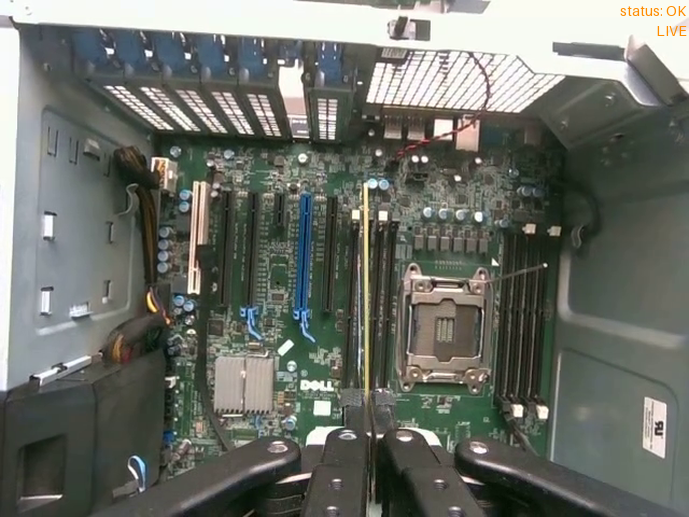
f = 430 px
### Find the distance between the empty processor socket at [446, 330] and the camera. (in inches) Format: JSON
{"answer_in": 13.4}

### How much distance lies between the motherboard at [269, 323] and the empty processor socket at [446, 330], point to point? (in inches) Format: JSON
{"answer_in": 5.5}

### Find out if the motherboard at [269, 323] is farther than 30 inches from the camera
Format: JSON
{"answer": false}

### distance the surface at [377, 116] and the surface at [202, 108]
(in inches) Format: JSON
{"answer_in": 4.8}

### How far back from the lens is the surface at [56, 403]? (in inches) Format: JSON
{"answer_in": 8.0}

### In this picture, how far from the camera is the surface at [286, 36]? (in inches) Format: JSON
{"answer_in": 7.4}

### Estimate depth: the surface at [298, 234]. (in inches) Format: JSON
{"answer_in": 13.0}

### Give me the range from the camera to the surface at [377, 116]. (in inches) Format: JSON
{"answer_in": 12.3}

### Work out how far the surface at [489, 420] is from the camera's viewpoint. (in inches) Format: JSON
{"answer_in": 13.6}

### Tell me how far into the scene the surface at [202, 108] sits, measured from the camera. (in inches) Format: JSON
{"answer_in": 10.6}

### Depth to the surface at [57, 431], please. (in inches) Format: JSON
{"answer_in": 8.0}

